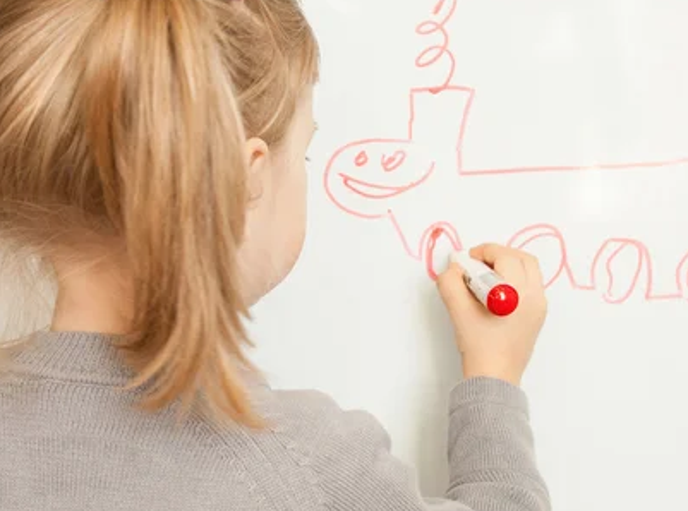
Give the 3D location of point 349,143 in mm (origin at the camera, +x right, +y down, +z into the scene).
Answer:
(3, -67, 659)

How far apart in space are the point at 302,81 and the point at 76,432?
0.67 feet

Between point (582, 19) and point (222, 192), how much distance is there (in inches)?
10.8

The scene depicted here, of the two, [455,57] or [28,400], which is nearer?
[28,400]

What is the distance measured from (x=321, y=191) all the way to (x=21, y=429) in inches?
9.2

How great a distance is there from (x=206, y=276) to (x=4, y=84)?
0.13 m

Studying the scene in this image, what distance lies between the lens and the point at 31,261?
2.11 ft

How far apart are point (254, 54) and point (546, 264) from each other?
9.1 inches

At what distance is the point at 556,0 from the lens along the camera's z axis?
638 mm

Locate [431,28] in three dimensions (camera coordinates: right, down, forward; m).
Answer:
(0.05, -0.13, 0.65)

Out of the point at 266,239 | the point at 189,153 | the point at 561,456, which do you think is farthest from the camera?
the point at 561,456

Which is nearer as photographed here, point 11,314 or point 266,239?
point 266,239

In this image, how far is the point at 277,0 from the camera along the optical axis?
557mm

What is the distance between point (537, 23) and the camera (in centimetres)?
64

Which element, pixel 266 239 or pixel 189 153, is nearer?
pixel 189 153

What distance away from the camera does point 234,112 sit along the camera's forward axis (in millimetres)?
476

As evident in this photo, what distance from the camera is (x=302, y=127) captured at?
566mm

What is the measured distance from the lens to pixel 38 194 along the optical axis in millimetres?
510

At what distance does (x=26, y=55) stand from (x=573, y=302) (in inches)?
13.4

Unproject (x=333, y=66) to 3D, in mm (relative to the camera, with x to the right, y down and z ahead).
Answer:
(-6, -113, 660)

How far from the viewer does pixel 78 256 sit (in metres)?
0.54

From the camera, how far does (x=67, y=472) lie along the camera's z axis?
509 mm

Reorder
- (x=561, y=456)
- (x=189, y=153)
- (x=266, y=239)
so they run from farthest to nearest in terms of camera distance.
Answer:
(x=561, y=456) > (x=266, y=239) > (x=189, y=153)
